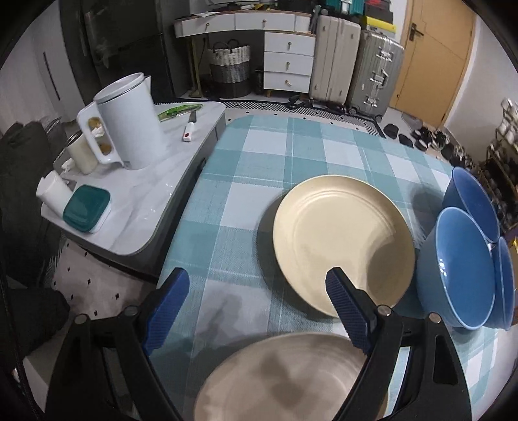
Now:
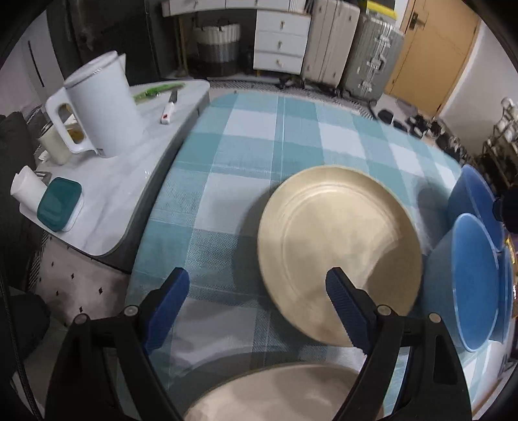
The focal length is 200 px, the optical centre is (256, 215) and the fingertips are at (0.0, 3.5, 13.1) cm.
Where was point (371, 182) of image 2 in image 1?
[368, 187]
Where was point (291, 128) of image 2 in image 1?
[299, 145]
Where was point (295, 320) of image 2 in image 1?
[308, 298]
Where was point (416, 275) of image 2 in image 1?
[410, 265]
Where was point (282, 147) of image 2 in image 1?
[292, 161]
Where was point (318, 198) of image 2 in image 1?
[322, 201]
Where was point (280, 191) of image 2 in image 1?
[289, 196]
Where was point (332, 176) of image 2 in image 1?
[334, 183]
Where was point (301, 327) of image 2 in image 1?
[313, 304]
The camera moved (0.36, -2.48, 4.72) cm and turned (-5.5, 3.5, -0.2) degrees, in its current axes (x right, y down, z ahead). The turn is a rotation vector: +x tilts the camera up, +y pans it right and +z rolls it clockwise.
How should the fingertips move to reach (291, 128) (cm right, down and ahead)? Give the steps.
In image 1: (299, 145)
Lens distortion: small
Without the rotation = (299, 145) rotated by (5.5, -3.5, 0.2) degrees = (288, 124)
Shift in y = 124 − 128 = -4 px, too small to triangulate
Estimated depth ≈ 28.9 cm
Right of the camera ≈ 5.5 cm
Down from the camera ≈ -13.6 cm
Offset = (right, down, depth) − fingertips = (5.5, -13.6, 28.9) − (0.0, 3.5, 13.1) = (5.5, -17.1, 15.8) cm
If I closed now, would that point be between the fingertips? no
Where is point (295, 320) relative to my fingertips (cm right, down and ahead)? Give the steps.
In image 1: (308, 298)
Lens distortion: too large to triangulate
Estimated depth ≈ 14.4 cm
Right of the camera ≈ 3.2 cm
Down from the camera ≈ 8.6 cm
Offset = (right, down, depth) − fingertips = (3.2, 8.6, 14.4) − (0.0, 3.5, 13.1) = (3.2, 5.1, 1.3) cm
If I closed now, would that point be between the fingertips? no
